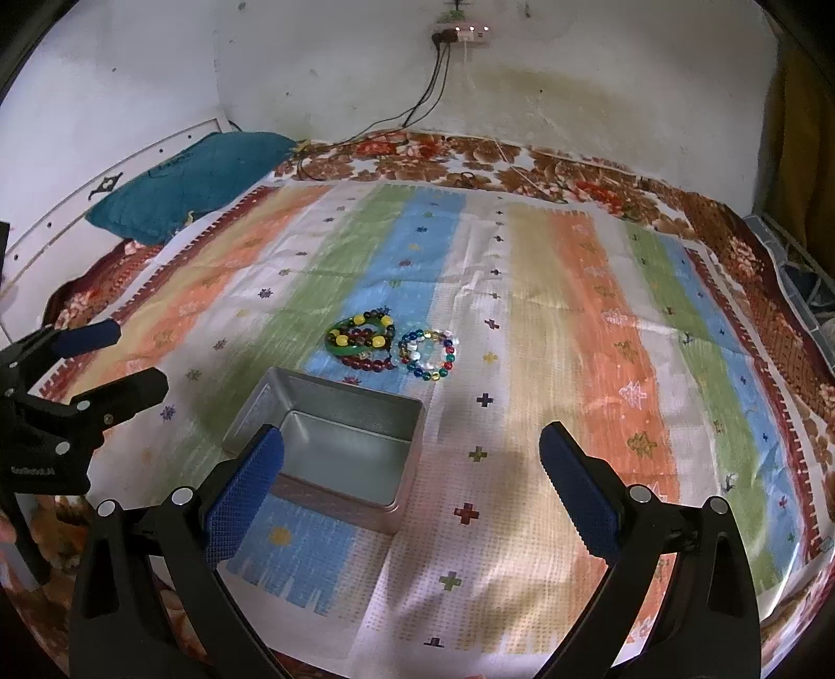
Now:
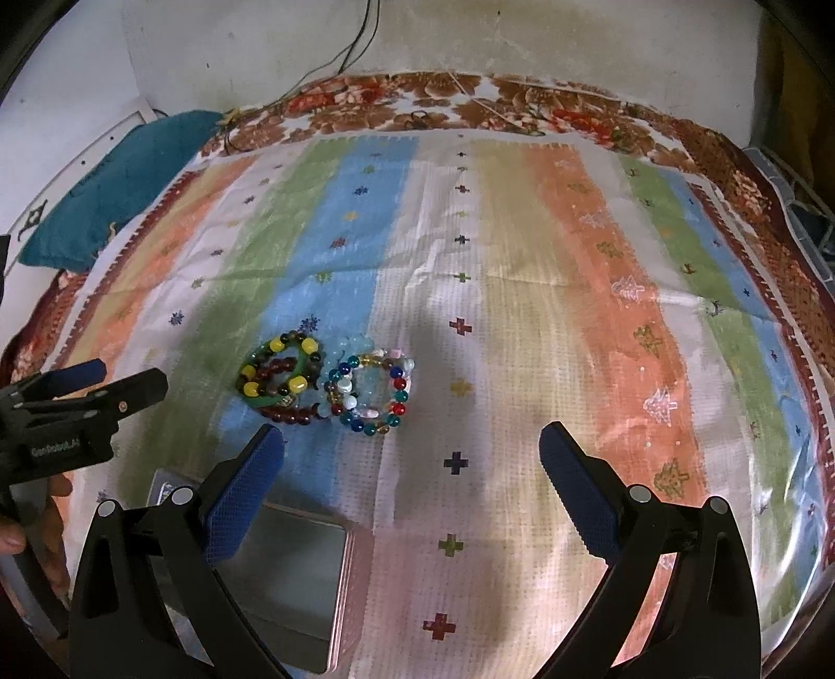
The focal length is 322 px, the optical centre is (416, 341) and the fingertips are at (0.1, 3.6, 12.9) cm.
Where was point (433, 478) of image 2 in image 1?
[468, 410]
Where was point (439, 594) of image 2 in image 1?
[467, 489]
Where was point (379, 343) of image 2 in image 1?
[435, 327]
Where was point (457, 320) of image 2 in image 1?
[490, 320]
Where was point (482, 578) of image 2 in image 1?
[499, 480]
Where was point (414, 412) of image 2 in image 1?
[457, 370]
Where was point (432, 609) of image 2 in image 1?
[461, 500]
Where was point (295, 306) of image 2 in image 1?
[371, 299]
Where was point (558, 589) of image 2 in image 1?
[555, 502]
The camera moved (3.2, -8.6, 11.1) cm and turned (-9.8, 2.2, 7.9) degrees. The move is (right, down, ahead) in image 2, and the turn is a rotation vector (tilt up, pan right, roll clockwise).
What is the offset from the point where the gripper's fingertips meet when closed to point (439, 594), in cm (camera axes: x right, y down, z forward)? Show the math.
Match in image 1: (467, 489)
Lens distortion: too large to triangulate
Estimated depth ≈ 15.6 cm
Right of the camera ≈ 1.4 cm
Down from the camera ≈ 15.9 cm
From the fingertips = (right, down, depth) − fingertips = (1.4, 15.9, 15.6) − (0.1, 3.6, 12.9) = (1.3, 12.3, 2.7) cm
Between the fingers? no
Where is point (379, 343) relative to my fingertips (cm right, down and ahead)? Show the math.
Match in image 1: (435, 327)
Lens distortion: small
With the camera's turn undone = (435, 327) rotated by (9.8, -2.2, -7.9) degrees = (417, 269)
Parallax in y = 269 − 343 = -74 px
Pixels from centre = 269 − 341 = -72 px
Depth = (focal length × move down − pixels from centre × move ahead) / parallax = (322 × (-8.6) − (-72) × 11.1) / (-74) = (-2769.2 − (-799.2)) / (-74) = -1970 / (-74) = 26.6 cm
Right of the camera = (x − centre x) × depth / focal length = (379 − 416) × 26.6 / 322 = -3.1 cm
Down from the camera = (y − centre y) × depth / focal length = (343 − 341) × 26.6 / 322 = 0.2 cm
From the fingertips = (right, down, depth) − fingertips = (-3.1, 0.2, 26.6) − (0.1, 3.6, 12.9) = (-3.2, -3.4, 13.7) cm
Between the fingers? no
